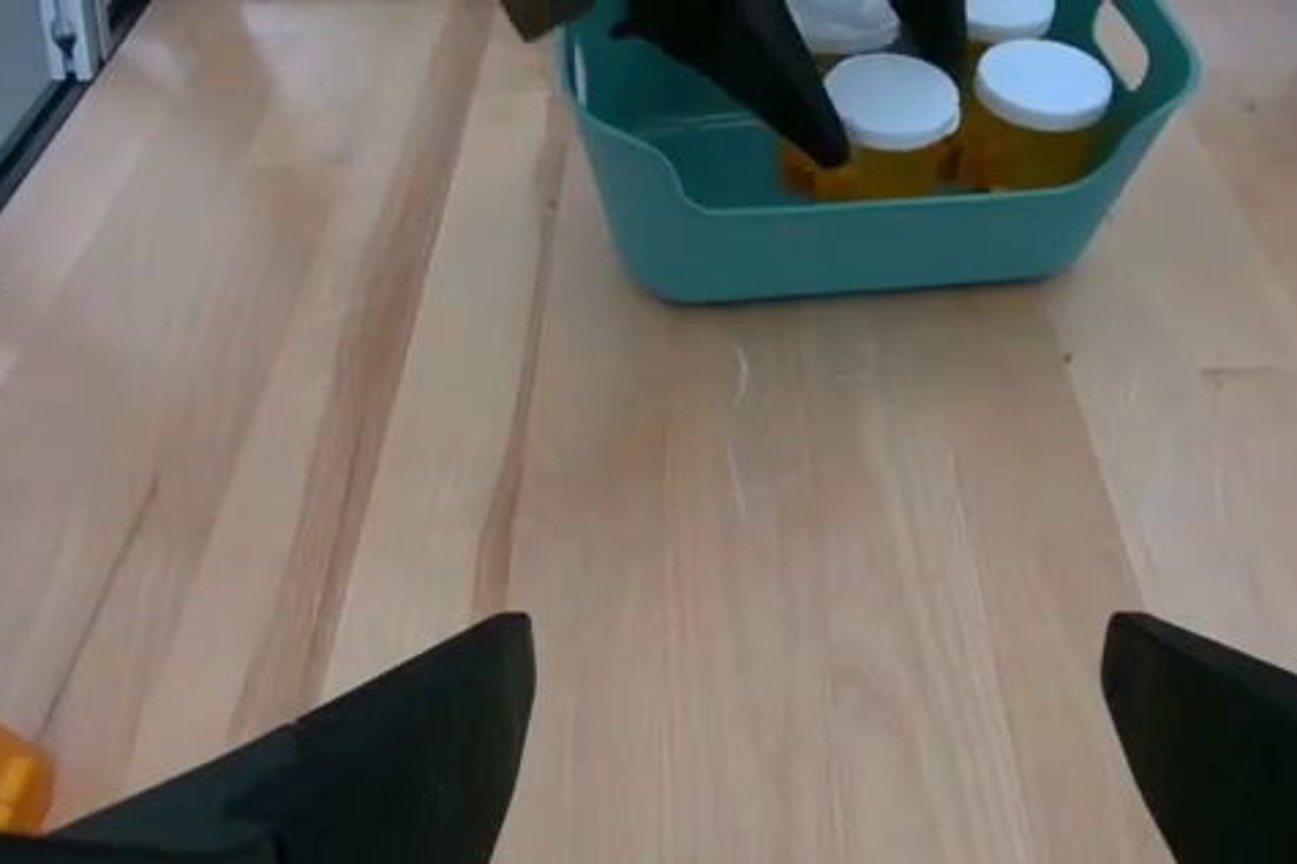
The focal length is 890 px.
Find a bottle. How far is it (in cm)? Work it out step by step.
Pixel: (1044, 85)
Opposite edges: (970, 102), (1096, 137)
Apparent span = sqrt((1096 - 970)**2 + (137 - 102)**2) = 131 px
True span ~ 4.3 cm
Depth = focal length * true span / apparent span = 890 * 4.3 / 131 = 29.2 cm
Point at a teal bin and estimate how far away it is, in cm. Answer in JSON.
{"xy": [723, 241], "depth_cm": 29.0}
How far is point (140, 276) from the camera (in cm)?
33.7
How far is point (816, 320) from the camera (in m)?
0.322
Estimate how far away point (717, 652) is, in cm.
24.7
